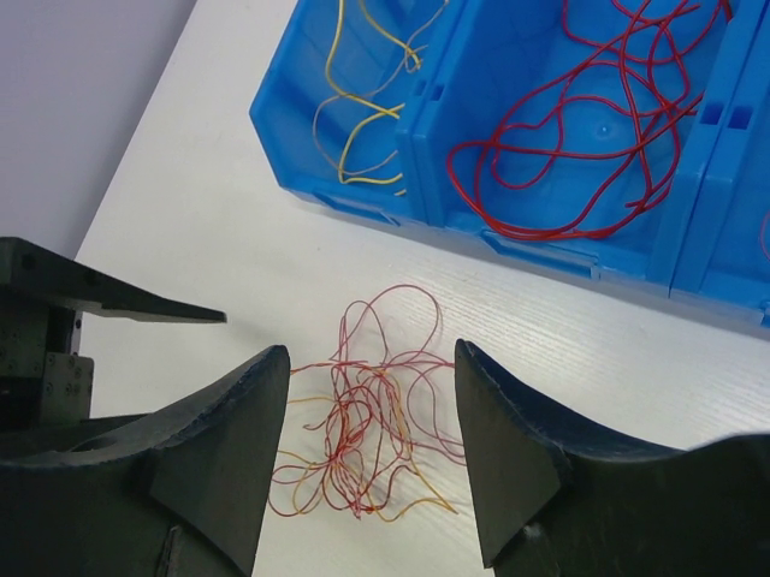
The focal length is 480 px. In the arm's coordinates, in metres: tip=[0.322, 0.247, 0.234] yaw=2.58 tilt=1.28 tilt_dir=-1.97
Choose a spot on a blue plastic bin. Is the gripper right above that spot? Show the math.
Blue plastic bin: at (730, 253)
Where the gripper would land: (528, 413)
Error right in the image ≈ 0.132 m
Error up in the image ≈ 0.083 m
Image right, in the arm's axes = (cos(yaw), sin(yaw)) = (cos(2.58), sin(2.58)) = (-0.846, 0.533)
Image up, in the arm's axes = (-sin(yaw), cos(yaw)) = (-0.533, -0.846)
Move = error right · image right + error up · image up = 0.132 · (-0.846, 0.533) + 0.083 · (-0.533, -0.846) = (-0.156, 0.000) m
New position = tip + move = (0.322, 0.247) + (-0.156, 0.000) = (0.166, 0.247) m
Distance to move = √((-0.156)² + 0.000²) = 0.156 m
Lined up (within 0.02 m)? 0.156 ≥ 0.02, so no
